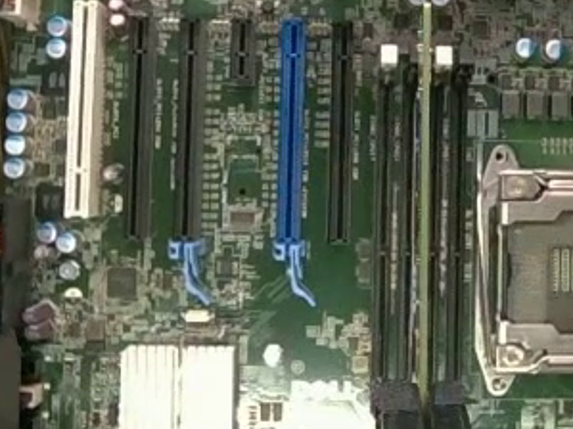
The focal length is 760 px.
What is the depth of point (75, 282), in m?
0.30
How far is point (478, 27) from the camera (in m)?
0.32
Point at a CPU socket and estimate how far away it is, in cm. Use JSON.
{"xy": [570, 297], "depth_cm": 31.5}
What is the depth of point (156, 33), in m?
0.31
